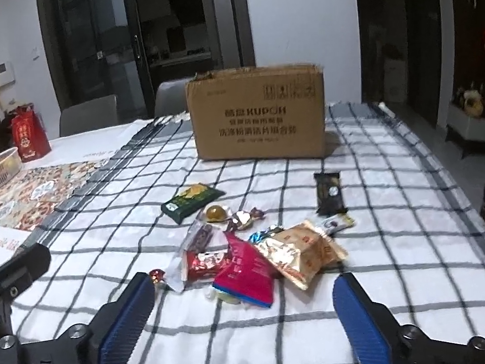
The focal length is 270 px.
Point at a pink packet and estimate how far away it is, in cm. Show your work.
Location: (245, 278)
Edges: (239, 298), (255, 248)
Size in pixels = √((255 − 239)² + (298 − 248)²) = 52 px
Real size ≈ 5.0 cm
Depth = focal length × real size / size in pixels = 270 × 5.0 / 52 = 26.0 cm
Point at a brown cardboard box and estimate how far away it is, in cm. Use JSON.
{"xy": [245, 112], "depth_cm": 44.0}
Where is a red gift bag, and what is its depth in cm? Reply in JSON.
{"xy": [29, 134], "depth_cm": 75.6}
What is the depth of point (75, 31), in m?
1.474
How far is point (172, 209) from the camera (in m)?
0.376
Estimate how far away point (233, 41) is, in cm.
143.2
